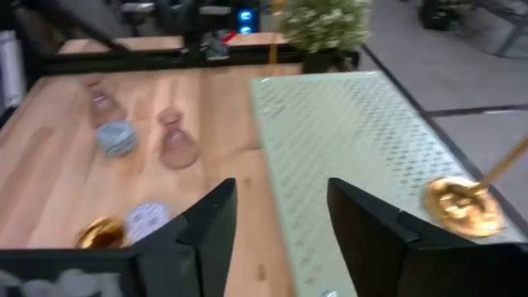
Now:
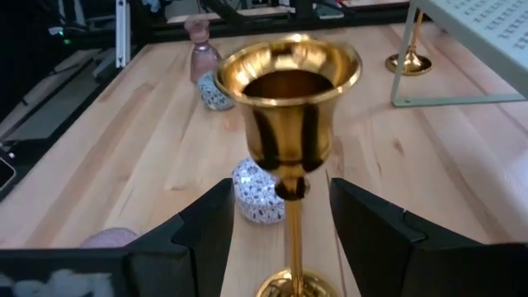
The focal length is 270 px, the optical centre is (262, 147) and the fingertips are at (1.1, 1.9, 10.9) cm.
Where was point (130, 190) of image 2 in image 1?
[37, 239]
